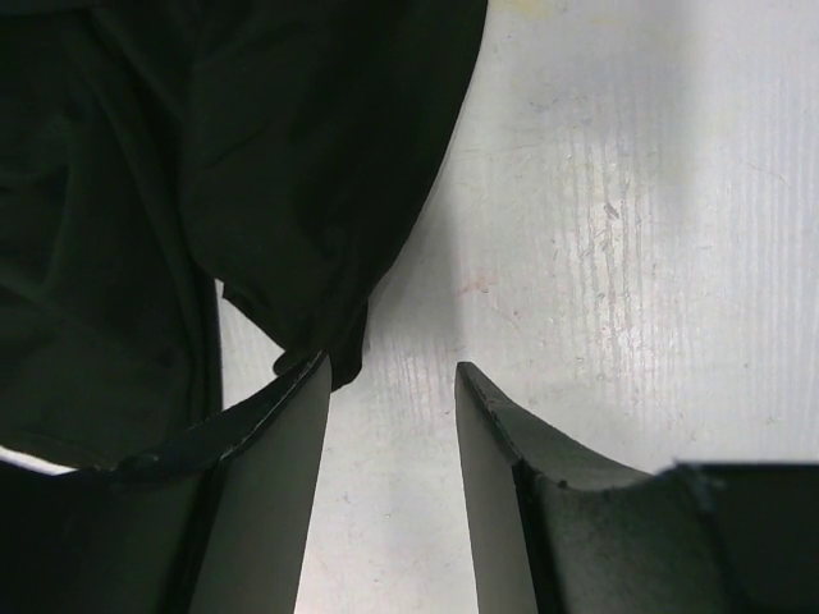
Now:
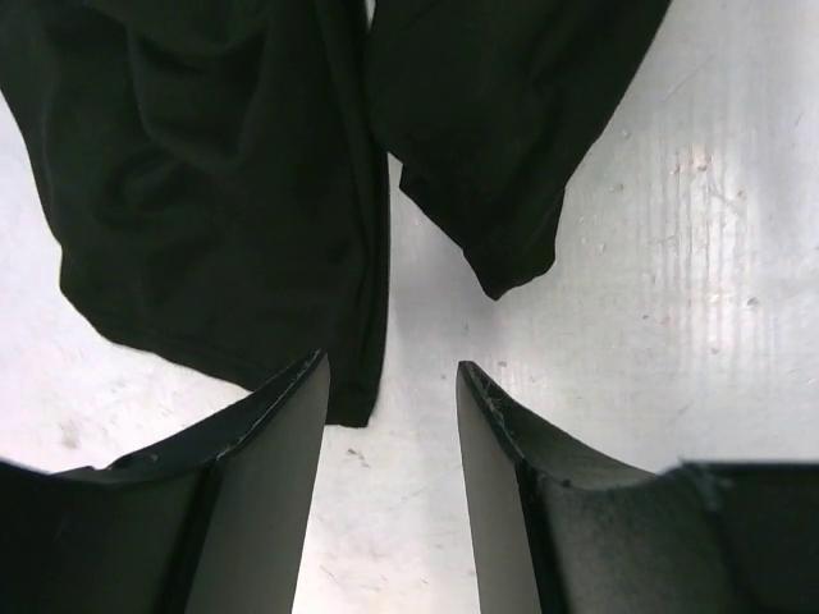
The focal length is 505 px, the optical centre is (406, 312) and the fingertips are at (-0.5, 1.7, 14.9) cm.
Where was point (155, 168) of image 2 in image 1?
out of view
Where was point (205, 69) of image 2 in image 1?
[12, 193]
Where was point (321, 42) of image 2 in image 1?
[129, 179]
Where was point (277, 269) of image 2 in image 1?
[109, 368]
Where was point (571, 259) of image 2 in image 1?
[382, 363]
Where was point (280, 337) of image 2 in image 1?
[117, 428]
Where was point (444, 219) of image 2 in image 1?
[266, 327]
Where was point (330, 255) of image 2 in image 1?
[158, 360]
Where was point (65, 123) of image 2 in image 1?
out of view
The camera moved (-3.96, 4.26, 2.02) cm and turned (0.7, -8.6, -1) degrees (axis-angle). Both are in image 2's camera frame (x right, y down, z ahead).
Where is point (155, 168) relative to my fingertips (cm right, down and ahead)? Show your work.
Match in image 1: out of view, so can't triangulate
Depth ≈ 19.7 cm
Right of the camera = (x - centre x) × depth / focal length = (155 - 406) × 19.7 / 505 = -9.8 cm
Down from the camera = (y - centre y) × depth / focal length = (168 - 312) × 19.7 / 505 = -5.6 cm
Offset = (right, down, depth) - fingertips = (-9.8, -5.6, 19.7) - (-0.5, 1.7, 14.9) = (-9.3, -7.3, 4.8) cm
If I closed now, would that point be between the fingertips? no
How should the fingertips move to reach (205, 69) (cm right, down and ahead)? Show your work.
Match in image 1: (12, 193)
Lens distortion: small
Without the rotation = (12, 193) rotated by (-0.7, 8.6, 1) degrees = (125, 205)
Parallax in y = 205 - 69 = 136 px
Pixels from centre = 205 - 312 = -107 px
Depth = (focal length × move down - pixels from centre × move ahead) / parallax = (505 × 4.26 - (-107) × 2.02) / 136 = (2151.3 - (-216.14)) / 136 = 2367.44 / 136 = 17.4 cm
Right of the camera = (x - centre x) × depth / focal length = (205 - 406) × 17.4 / 505 = -6.9 cm
Down from the camera = (y - centre y) × depth / focal length = (69 - 312) × 17.4 / 505 = -8.4 cm
Offset = (right, down, depth) - fingertips = (-6.9, -8.4, 17.4) - (-0.5, 1.7, 14.9) = (-6.4, -10.1, 2.5) cm
If I closed now, would that point be between the fingertips? no
